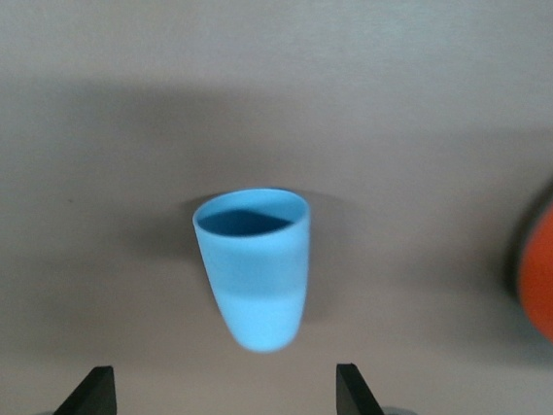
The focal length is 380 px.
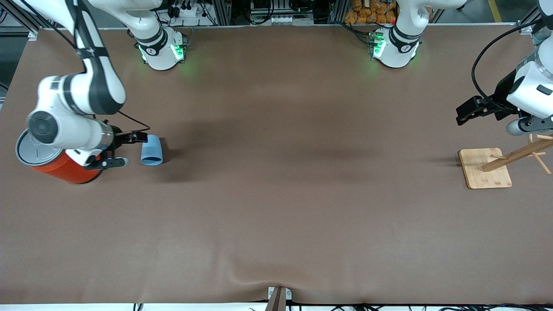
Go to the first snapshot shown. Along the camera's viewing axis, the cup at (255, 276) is 25.4 centimeters out.
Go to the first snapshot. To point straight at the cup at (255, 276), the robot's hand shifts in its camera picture up.
